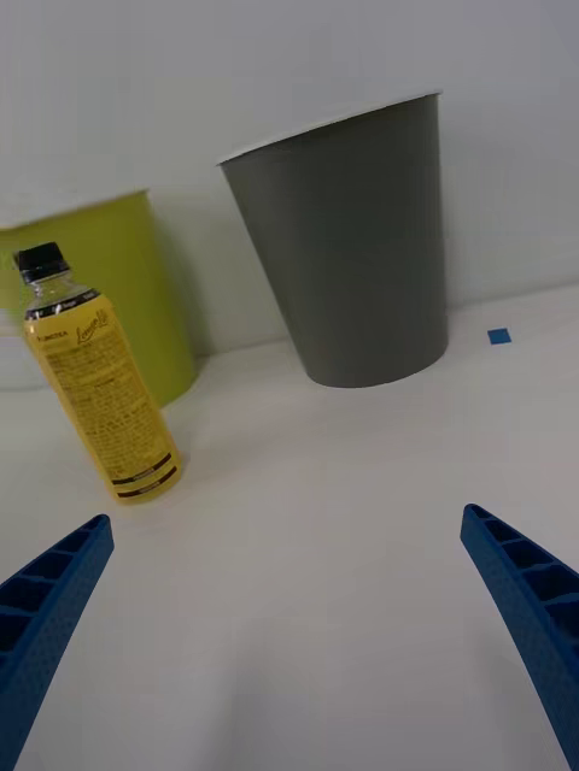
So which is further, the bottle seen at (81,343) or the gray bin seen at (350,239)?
It's the gray bin.

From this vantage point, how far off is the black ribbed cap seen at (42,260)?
About 31.6 cm from the camera.

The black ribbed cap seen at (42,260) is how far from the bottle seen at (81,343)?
Just about 6.1 cm.

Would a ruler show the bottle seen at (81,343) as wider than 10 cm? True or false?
false

